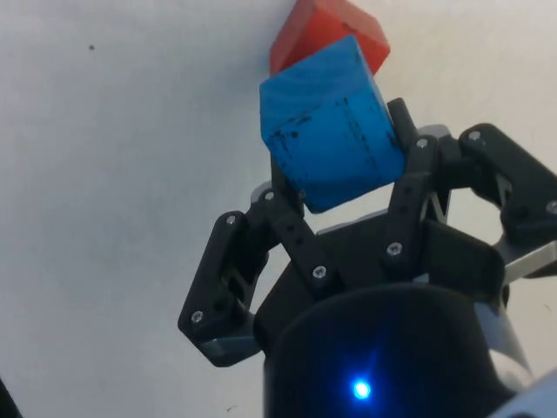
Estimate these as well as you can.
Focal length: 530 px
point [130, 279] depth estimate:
463 mm
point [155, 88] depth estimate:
353 mm
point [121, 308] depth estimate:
485 mm
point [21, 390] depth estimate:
561 mm
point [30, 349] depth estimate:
519 mm
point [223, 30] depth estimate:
331 mm
